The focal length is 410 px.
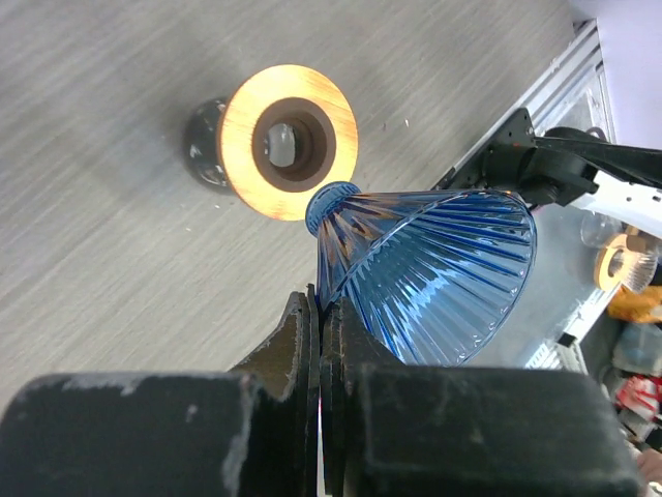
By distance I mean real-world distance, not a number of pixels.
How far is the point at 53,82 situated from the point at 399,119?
0.345 m

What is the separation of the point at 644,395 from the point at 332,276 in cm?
422.4

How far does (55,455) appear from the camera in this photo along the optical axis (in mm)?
29

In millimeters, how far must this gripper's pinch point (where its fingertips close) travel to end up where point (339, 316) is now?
36

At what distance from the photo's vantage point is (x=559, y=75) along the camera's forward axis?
0.627 metres

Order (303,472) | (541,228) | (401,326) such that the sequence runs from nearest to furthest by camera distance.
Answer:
1. (303,472)
2. (401,326)
3. (541,228)

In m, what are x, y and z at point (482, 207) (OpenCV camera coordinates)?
(0.059, -0.017, 0.160)

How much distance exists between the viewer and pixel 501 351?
731 millimetres

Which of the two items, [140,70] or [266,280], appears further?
[266,280]

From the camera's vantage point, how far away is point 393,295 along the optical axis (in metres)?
0.186

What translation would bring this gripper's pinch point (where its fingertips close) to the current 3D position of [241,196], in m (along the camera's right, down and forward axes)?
(-0.054, -0.053, 0.108)

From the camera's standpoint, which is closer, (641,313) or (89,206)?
(89,206)

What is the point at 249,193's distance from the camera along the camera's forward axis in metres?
0.259

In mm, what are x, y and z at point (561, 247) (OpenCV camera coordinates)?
(429, -5, 754)

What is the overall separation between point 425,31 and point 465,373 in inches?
20.65

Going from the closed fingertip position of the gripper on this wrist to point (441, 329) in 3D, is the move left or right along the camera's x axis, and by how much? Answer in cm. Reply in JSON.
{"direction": "right", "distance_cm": 5.2}

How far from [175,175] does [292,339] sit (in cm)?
31.4

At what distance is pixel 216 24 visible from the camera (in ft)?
1.160

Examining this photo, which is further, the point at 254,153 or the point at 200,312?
the point at 200,312

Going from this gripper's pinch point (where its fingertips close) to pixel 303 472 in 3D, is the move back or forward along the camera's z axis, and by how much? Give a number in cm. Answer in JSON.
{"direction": "back", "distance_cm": 8.0}

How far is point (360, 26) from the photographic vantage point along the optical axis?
42.8 cm

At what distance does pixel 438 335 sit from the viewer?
0.594 feet

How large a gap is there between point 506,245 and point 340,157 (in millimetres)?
152

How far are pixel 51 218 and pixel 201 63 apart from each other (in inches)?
7.11

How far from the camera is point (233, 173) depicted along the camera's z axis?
0.822 ft

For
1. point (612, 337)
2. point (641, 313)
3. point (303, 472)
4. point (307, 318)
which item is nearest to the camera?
point (303, 472)

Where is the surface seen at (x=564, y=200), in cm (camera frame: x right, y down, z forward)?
(28.2, -6.1, 49.0)
